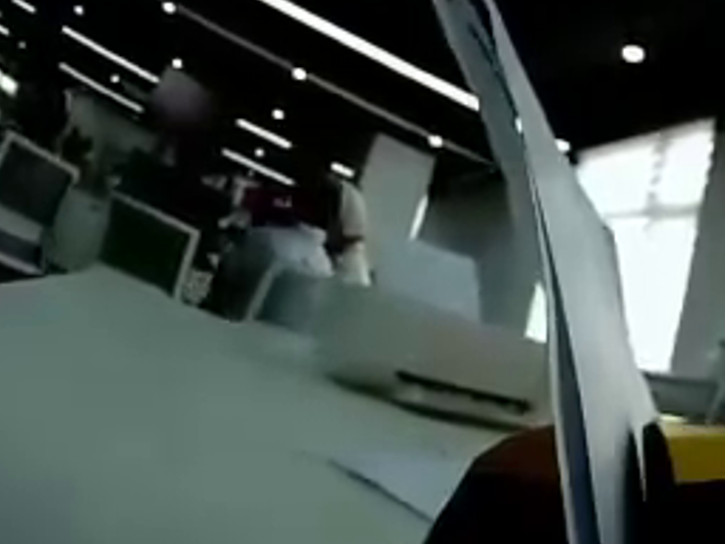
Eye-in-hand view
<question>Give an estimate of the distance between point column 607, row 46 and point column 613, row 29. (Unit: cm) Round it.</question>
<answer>21 cm.</answer>
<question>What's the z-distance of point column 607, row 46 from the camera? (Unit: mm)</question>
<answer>3528 mm.</answer>
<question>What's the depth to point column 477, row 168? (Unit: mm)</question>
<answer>6181 mm.</answer>
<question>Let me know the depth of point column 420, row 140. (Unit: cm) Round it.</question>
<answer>617 cm.</answer>
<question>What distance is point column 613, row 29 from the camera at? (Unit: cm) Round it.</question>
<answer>332 cm.</answer>
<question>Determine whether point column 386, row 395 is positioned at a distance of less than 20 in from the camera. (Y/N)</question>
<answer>N.</answer>
